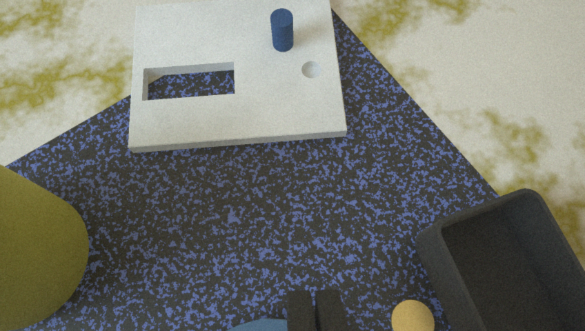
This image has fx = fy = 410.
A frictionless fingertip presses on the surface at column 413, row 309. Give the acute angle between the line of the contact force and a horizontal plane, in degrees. 90°
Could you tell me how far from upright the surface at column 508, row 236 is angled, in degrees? 90°
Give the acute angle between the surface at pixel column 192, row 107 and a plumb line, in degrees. 90°
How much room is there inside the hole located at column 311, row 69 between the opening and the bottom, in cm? 0.4 cm
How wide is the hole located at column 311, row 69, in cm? 1.1 cm
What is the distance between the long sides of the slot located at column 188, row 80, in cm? 2.0 cm
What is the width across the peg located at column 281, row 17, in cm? 1.2 cm
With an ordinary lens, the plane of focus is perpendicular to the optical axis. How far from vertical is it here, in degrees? 71°
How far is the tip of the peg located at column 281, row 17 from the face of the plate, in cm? 2.1 cm
